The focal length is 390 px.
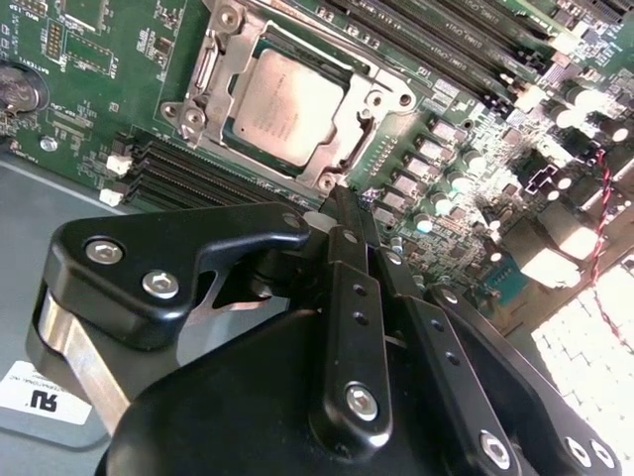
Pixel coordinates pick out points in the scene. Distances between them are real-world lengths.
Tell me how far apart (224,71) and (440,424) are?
156 millimetres

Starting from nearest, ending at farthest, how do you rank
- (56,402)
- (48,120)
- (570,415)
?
(570,415) < (56,402) < (48,120)

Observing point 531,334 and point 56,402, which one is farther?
point 531,334

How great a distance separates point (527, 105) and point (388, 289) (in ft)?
0.361

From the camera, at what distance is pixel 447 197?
19.9cm

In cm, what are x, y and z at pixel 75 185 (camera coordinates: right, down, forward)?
(-13.0, -2.7, 21.1)

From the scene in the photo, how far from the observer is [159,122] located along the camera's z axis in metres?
0.189

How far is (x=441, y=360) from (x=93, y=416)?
12.4cm

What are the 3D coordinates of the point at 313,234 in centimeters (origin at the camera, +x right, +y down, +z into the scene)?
(-0.1, 0.0, 12.1)

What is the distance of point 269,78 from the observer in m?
0.167

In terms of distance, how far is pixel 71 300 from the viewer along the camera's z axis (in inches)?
2.72

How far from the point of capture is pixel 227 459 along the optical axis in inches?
2.11

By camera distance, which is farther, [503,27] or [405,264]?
[503,27]

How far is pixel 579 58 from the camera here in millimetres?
164

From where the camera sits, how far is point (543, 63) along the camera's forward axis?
0.497ft

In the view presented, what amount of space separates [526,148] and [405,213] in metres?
0.066

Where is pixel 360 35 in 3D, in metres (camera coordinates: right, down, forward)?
(0.018, -0.083, 0.162)

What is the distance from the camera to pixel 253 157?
19.5cm

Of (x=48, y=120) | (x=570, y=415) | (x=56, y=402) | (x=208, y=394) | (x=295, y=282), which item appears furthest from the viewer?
(x=48, y=120)

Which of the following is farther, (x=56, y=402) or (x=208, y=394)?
(x=56, y=402)

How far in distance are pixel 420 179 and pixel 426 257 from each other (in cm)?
5.2

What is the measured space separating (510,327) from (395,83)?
0.147 m

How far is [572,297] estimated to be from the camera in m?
0.193
